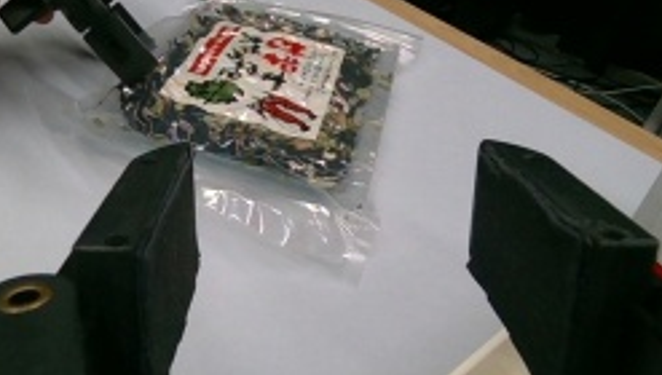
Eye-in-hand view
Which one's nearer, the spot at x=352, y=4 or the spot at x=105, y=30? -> The spot at x=105, y=30.
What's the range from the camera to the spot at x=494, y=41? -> 83.2 inches.
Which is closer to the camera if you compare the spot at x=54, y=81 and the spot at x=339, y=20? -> The spot at x=54, y=81.
